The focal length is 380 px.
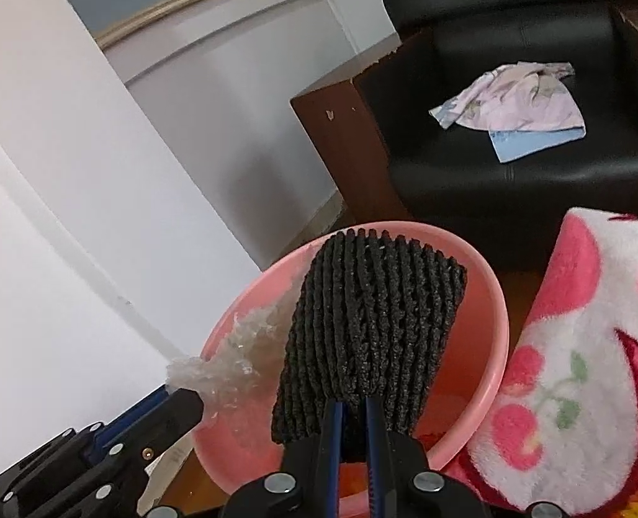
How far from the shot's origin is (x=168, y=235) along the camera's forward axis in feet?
2.62

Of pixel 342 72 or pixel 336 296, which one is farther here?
pixel 342 72

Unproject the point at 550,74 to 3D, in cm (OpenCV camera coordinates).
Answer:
(54.3, -47.3, 73.0)

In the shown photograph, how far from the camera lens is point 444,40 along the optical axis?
950 millimetres

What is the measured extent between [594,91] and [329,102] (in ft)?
2.00

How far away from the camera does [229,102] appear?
111.5 cm

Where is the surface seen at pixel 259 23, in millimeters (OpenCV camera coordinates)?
(-220, -822, 1134)

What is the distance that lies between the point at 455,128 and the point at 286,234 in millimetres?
729

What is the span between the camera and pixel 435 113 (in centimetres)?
81.3

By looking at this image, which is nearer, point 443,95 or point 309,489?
point 309,489

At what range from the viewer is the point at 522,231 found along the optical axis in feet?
2.20

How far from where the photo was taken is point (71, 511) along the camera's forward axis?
0.285 feet

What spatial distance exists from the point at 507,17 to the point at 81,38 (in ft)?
3.44

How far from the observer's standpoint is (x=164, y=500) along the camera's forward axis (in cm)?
82.7

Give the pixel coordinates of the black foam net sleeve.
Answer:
[368,348]

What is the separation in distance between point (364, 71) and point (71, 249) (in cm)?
71.0

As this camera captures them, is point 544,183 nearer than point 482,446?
No

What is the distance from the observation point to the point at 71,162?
24.56 inches
